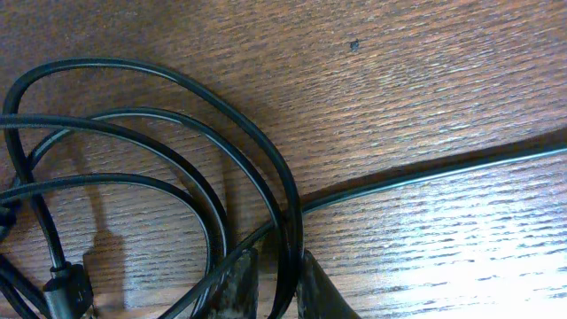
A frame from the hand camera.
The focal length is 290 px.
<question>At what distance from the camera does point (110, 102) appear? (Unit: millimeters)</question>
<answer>98 mm</answer>
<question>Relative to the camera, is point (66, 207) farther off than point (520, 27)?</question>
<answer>Yes</answer>
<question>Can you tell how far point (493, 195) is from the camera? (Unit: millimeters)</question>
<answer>86 mm</answer>
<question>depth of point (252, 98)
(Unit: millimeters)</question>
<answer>92 mm</answer>
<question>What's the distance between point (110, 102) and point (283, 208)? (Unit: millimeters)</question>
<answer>70 mm</answer>
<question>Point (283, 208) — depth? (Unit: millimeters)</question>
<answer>96 mm</answer>
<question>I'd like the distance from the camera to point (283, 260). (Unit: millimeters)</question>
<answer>92 mm</answer>
